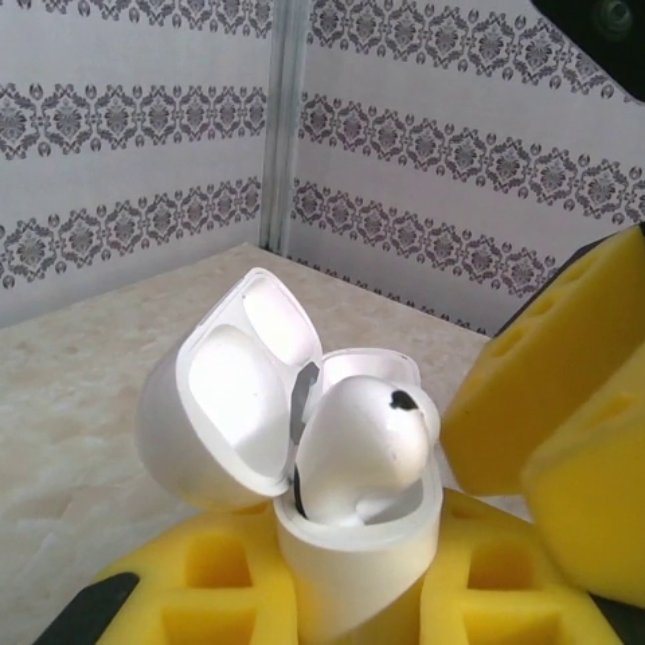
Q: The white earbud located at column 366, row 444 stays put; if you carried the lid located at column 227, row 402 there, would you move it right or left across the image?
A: right
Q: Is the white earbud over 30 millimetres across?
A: no
